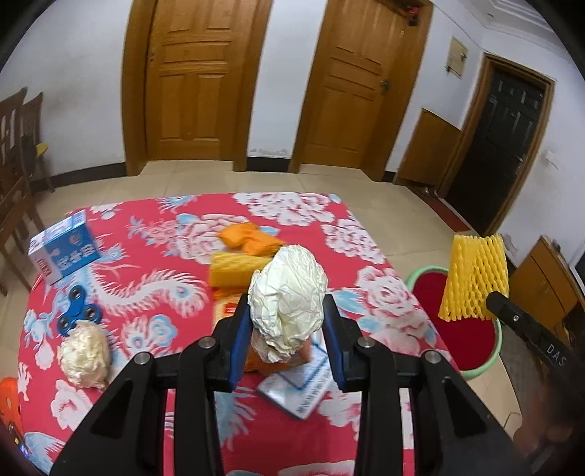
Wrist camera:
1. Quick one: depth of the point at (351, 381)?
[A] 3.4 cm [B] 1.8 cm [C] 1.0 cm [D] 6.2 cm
D
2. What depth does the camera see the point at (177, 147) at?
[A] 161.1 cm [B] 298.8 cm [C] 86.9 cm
A
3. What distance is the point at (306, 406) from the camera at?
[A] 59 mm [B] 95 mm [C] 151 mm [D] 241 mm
C
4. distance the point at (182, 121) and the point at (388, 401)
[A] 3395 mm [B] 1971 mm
B
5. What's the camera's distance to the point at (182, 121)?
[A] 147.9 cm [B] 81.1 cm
A
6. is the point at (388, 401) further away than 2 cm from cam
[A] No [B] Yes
B
